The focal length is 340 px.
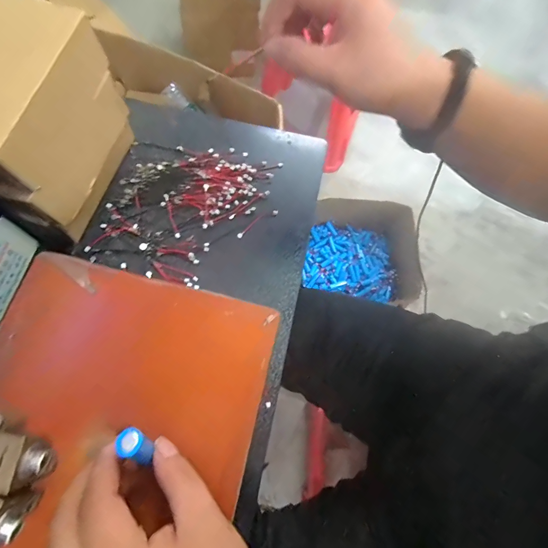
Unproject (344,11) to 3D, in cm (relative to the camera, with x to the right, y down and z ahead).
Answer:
(4.6, -17.0, 22.1)

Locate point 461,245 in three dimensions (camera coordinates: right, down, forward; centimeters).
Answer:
(63.1, -9.7, 114.6)

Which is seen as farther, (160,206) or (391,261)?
(391,261)

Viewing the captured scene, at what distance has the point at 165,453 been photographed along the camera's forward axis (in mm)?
214

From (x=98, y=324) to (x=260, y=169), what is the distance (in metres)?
0.279

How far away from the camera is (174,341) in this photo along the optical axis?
263mm

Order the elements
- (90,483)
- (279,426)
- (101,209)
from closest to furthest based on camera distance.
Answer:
(90,483) < (101,209) < (279,426)

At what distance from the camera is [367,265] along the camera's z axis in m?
0.992

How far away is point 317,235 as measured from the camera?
1.035m

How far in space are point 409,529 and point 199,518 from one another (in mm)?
374

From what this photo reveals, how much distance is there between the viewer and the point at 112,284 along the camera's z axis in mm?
271

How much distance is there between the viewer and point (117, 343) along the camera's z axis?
0.256m

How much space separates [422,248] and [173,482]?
1148mm

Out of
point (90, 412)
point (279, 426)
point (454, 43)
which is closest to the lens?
point (90, 412)

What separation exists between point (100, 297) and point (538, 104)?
1.211 feet

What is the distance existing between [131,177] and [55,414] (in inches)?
11.66

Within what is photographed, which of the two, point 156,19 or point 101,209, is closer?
point 101,209

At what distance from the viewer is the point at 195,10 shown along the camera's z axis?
112.0 centimetres

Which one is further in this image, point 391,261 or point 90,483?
point 391,261

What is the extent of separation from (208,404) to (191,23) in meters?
1.334

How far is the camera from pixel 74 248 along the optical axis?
15.33 inches

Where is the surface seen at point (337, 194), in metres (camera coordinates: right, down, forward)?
(0.248, -0.307, 1.320)

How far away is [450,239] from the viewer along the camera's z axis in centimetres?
115.2
